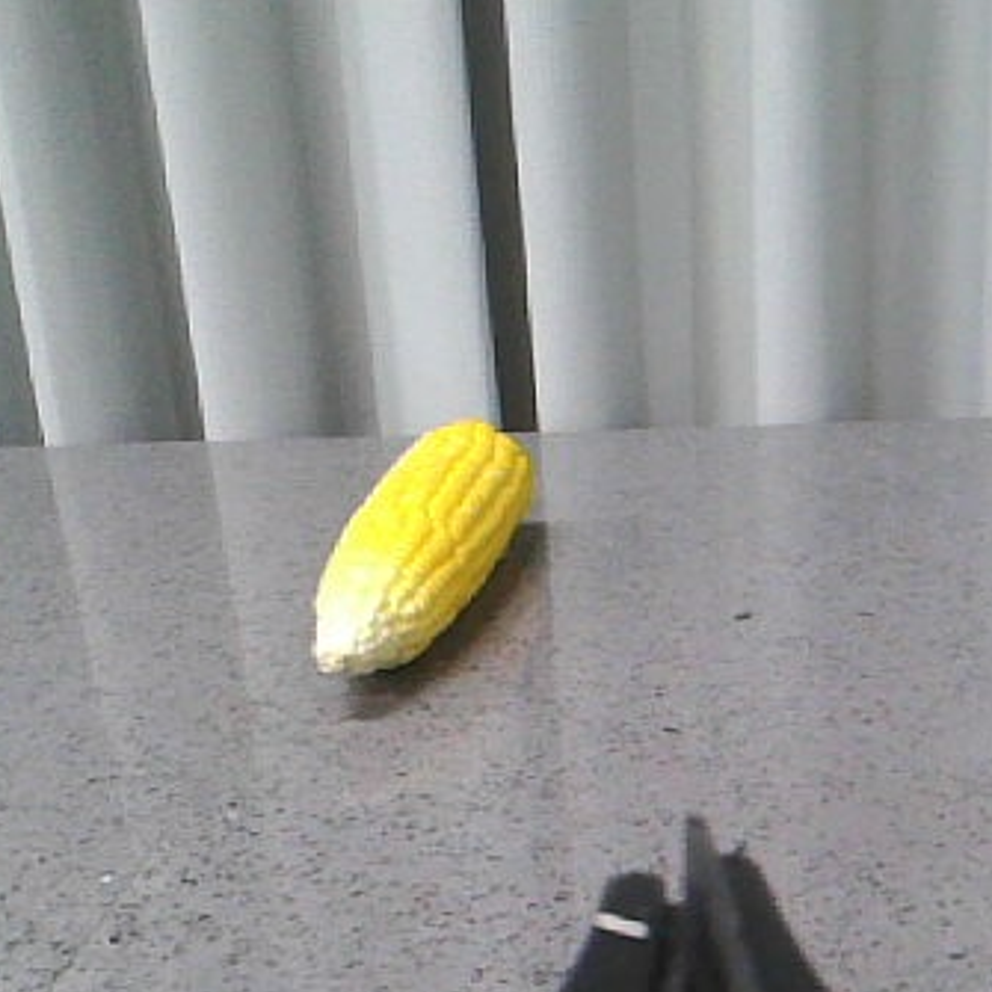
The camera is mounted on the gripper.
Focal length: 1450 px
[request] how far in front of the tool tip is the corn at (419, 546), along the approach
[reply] 33.2 centimetres.
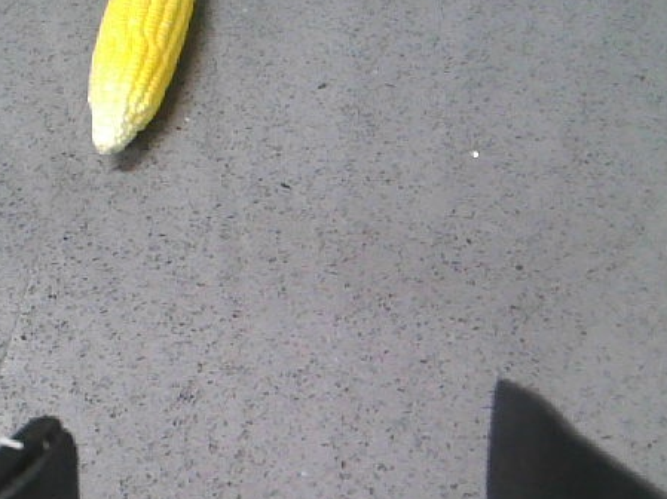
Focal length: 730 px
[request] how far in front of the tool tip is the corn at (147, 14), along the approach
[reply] 35.3 centimetres.
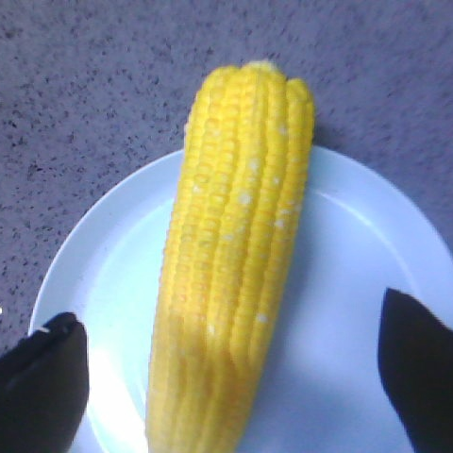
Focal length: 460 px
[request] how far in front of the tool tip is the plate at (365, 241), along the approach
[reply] 9.4 centimetres.
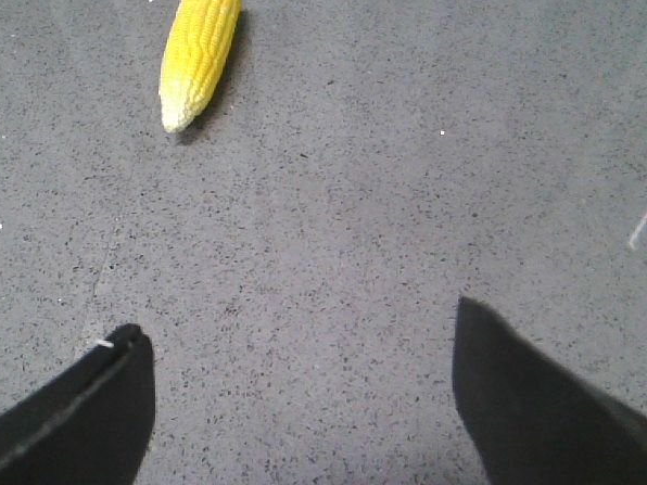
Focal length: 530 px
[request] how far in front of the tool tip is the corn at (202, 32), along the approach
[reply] 34.9 centimetres.
